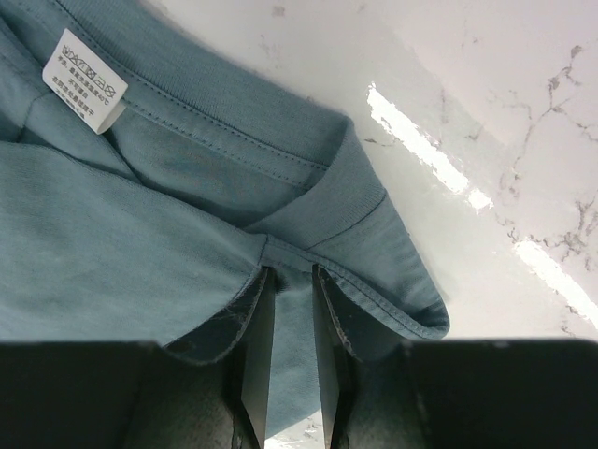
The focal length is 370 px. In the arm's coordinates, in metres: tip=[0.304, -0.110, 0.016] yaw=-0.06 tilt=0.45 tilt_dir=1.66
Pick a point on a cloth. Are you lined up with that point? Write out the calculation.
Cloth: pixel (137, 226)
Spot straight below the gripper: (292, 276)
Offset right in the image ≈ -0.060 m
Offset up in the image ≈ 0.021 m
Image right, in the arm's axes = (cos(yaw), sin(yaw)) = (cos(-0.06), sin(-0.06)) = (0.998, -0.060)
Image up, in the arm's axes = (-sin(yaw), cos(yaw)) = (0.060, 0.998)
Move = offset right × image right + offset up × image up = -0.060 × (0.998, -0.060) + 0.021 × (0.060, 0.998) = (-0.059, 0.025) m
Goal = tip + move = (0.304, -0.110) + (-0.059, 0.025) = (0.245, -0.085) m
Distance to move = √((-0.059)² + 0.025²) = 0.064 m
Lined up (within 0.02 m)? 0.064 ≥ 0.02, so no
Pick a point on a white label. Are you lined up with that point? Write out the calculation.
White label: pixel (76, 74)
Spot straight below the gripper: (292, 276)
Offset right in the image ≈ -0.069 m
Offset up in the image ≈ 0.077 m
Image right, in the arm's axes = (cos(yaw), sin(yaw)) = (cos(-0.06), sin(-0.06)) = (0.998, -0.060)
Image up, in the arm's axes = (-sin(yaw), cos(yaw)) = (0.060, 0.998)
Move = offset right × image right + offset up × image up = -0.069 × (0.998, -0.060) + 0.077 × (0.060, 0.998) = (-0.064, 0.081) m
Goal = tip + move = (0.304, -0.110) + (-0.064, 0.081) = (0.240, -0.029) m
Distance to move = √((-0.064)² + 0.081²) = 0.103 m
Lined up (within 0.02 m)? 0.103 ≥ 0.02, so no
